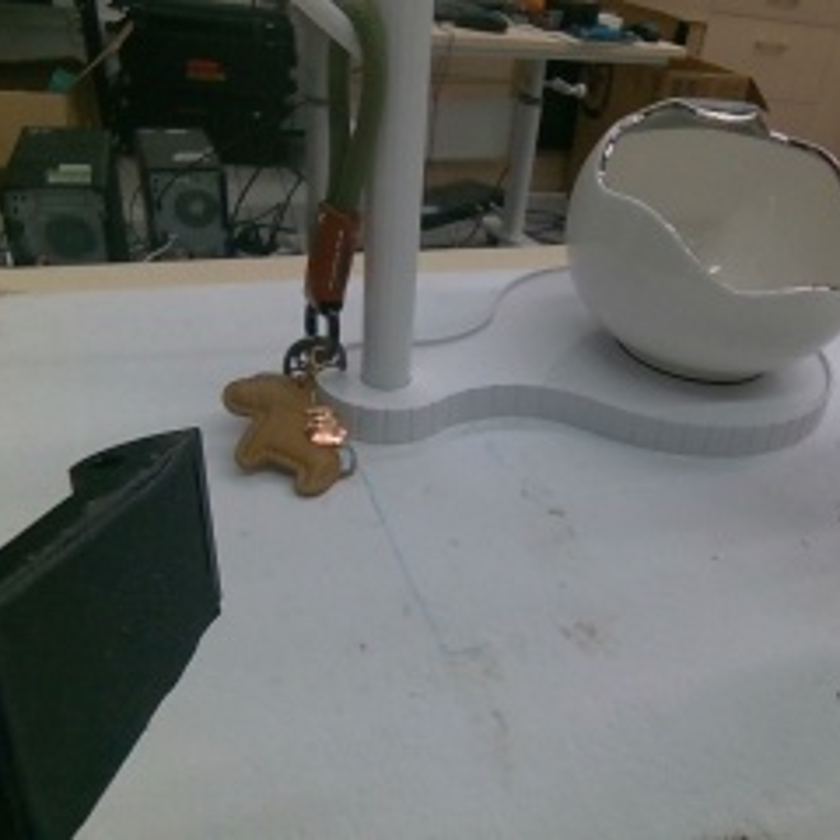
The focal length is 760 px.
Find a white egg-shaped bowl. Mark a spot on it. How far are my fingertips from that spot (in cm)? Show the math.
Where the fingertips would meet: at (566, 469), depth ≈ 11.4 cm
White egg-shaped bowl: at (726, 225), depth ≈ 38.5 cm
Ahead = object depth - fingertip depth = 38.5 - 11.4 = 27.1 cm
Right of the fingertips ≈ 10.4 cm
Down from the fingertips ≈ -10.6 cm
Distance = sqrt(ahead^2 + right^2 + down^2) = sqrt(27.1^2 + 10.4^2 + (-10.6)^2) = 30.9 cm
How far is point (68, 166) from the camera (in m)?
1.39
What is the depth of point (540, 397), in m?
0.32
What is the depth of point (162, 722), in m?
0.19
